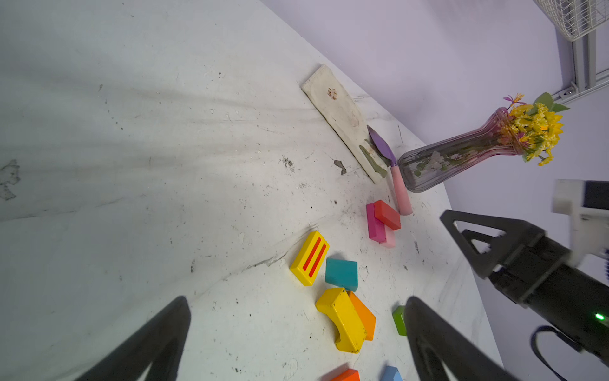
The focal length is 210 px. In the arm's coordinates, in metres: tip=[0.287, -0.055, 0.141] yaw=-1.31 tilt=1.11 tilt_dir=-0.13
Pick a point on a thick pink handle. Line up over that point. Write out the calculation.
Thick pink handle: at (404, 205)
Where the gripper would land: (204, 315)
Offset right in the image ≈ 0.373 m
Offset up in the image ≈ 0.188 m
Image right, in the arm's axes = (cos(yaw), sin(yaw)) = (cos(-1.31), sin(-1.31)) = (0.258, -0.966)
Image up, in the arm's axes = (-sin(yaw), cos(yaw)) = (0.966, 0.258)
Move = offset right × image right + offset up × image up = 0.373 × (0.258, -0.966) + 0.188 × (0.966, 0.258) = (0.278, -0.312) m
Goal = tip + move = (0.287, -0.055) + (0.278, -0.312) = (0.565, -0.367) m
Length of the move = √(0.278² + (-0.312)²) = 0.418 m
Lined up before moving (within 0.02 m)? 0.418 ≥ 0.02, so no
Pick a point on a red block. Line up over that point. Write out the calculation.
Red block: at (385, 213)
Where the gripper would land: (204, 315)
Offset right in the image ≈ 0.269 m
Offset up in the image ≈ 0.142 m
Image right, in the arm's axes = (cos(yaw), sin(yaw)) = (cos(-1.31), sin(-1.31)) = (0.258, -0.966)
Image up, in the arm's axes = (-sin(yaw), cos(yaw)) = (0.966, 0.258)
Move = offset right × image right + offset up × image up = 0.269 × (0.258, -0.966) + 0.142 × (0.966, 0.258) = (0.207, -0.223) m
Goal = tip + move = (0.287, -0.055) + (0.207, -0.223) = (0.494, -0.278) m
Length of the move = √(0.207² + (-0.223)²) = 0.304 m
Lined up before moving (within 0.02 m)? 0.304 ≥ 0.02, so no
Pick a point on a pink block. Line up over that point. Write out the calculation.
Pink block: at (377, 232)
Where the gripper would land: (204, 315)
Offset right in the image ≈ 0.259 m
Offset up in the image ≈ 0.113 m
Image right, in the arm's axes = (cos(yaw), sin(yaw)) = (cos(-1.31), sin(-1.31)) = (0.258, -0.966)
Image up, in the arm's axes = (-sin(yaw), cos(yaw)) = (0.966, 0.258)
Move = offset right × image right + offset up × image up = 0.259 × (0.258, -0.966) + 0.113 × (0.966, 0.258) = (0.176, -0.221) m
Goal = tip + move = (0.287, -0.055) + (0.176, -0.221) = (0.463, -0.276) m
Length of the move = √(0.176² + (-0.221)²) = 0.283 m
Lined up before moving (within 0.02 m)? 0.283 ≥ 0.02, so no
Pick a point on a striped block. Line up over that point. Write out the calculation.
Striped block: at (305, 267)
Where the gripper would land: (204, 315)
Offset right in the image ≈ 0.098 m
Offset up in the image ≈ 0.043 m
Image right, in the arm's axes = (cos(yaw), sin(yaw)) = (cos(-1.31), sin(-1.31)) = (0.258, -0.966)
Image up, in the arm's axes = (-sin(yaw), cos(yaw)) = (0.966, 0.258)
Move = offset right × image right + offset up × image up = 0.098 × (0.258, -0.966) + 0.043 × (0.966, 0.258) = (0.067, -0.084) m
Goal = tip + move = (0.287, -0.055) + (0.067, -0.084) = (0.354, -0.139) m
Length of the move = √(0.067² + (-0.084)²) = 0.107 m
Lined up before moving (within 0.02 m)? 0.107 ≥ 0.02, so no
